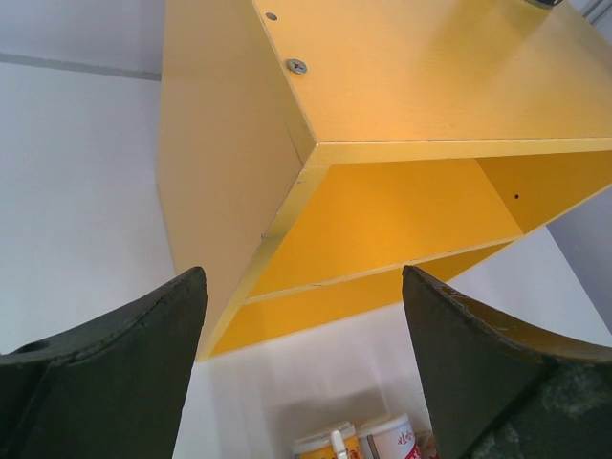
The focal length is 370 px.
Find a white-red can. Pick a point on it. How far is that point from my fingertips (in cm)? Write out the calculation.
Where the fingertips would meet: pixel (303, 276), depth ≈ 14.9 cm
White-red can: pixel (385, 437), depth ≈ 37.1 cm
Forward = object depth − fingertip depth = 37.1 − 14.9 = 22.2 cm
Right of the fingertips ≈ 7.9 cm
Down from the fingertips ≈ 19.0 cm
Straight-line distance = √(forward² + right² + down²) = √(22.2² + 7.9² + 19.0²) = 30.3 cm
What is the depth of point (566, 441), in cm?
5.8
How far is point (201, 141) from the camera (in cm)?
25.4
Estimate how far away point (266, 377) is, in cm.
41.9
